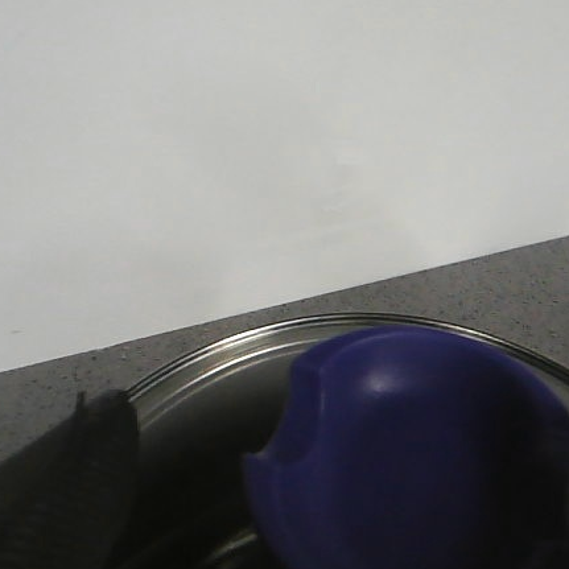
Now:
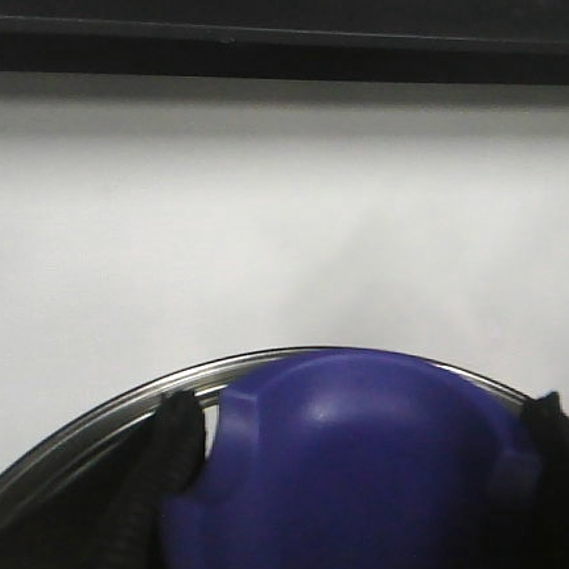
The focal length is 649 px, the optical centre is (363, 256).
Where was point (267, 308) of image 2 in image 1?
[12, 130]
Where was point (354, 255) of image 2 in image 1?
[130, 47]
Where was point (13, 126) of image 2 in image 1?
out of view
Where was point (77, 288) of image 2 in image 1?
out of view
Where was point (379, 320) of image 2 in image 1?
[187, 142]
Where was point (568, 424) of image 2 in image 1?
on the gripper
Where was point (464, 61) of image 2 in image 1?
out of view
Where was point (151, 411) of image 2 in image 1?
on the gripper
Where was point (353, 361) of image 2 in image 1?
moved
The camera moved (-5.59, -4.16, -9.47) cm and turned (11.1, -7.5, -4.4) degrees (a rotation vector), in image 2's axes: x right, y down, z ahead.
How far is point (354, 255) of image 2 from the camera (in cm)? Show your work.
Same point in image 1: (130, 47)
Lens distortion: small
Without the rotation = (130, 47) rotated by (-11.1, 7.5, 4.4) degrees = (241, 171)
Disparity in x = 241 - 354 = -113 px
Pixels from centre = 241 - 363 = -122 px
Depth = (focal length * move right - pixels from centre * move ahead) / disparity = (649 * (-5.59) - (-122) * (-9.47)) / (-113) = (-3627.91 - 1155.34) / (-113) = -4783.25 / (-113) = 42.3 cm
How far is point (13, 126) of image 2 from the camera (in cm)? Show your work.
Same point in image 1: out of view, so can't triangulate
Estimated depth ~ 33.6 cm
